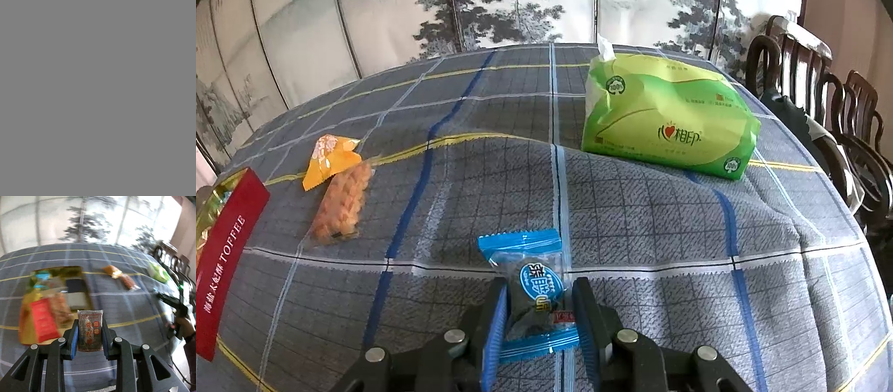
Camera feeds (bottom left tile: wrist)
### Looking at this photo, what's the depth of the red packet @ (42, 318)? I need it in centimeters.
I'd estimate 19.1 centimeters.

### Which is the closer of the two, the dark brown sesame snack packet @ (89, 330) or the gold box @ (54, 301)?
The nearer one is the dark brown sesame snack packet.

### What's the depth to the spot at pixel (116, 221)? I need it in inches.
I'd say 33.7 inches.

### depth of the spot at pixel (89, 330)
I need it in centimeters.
I'd say 9.8 centimeters.

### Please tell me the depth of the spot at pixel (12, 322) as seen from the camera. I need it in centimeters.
Maybe 17.3 centimeters.

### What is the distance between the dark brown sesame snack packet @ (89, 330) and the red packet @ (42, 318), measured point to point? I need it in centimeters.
That's roughly 15.7 centimeters.

